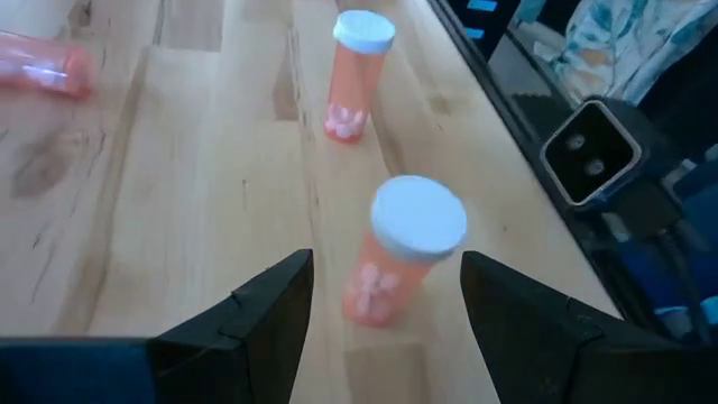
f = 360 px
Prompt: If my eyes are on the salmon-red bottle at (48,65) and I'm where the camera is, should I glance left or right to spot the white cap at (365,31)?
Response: right

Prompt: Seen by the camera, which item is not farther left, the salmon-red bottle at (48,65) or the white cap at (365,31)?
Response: the white cap

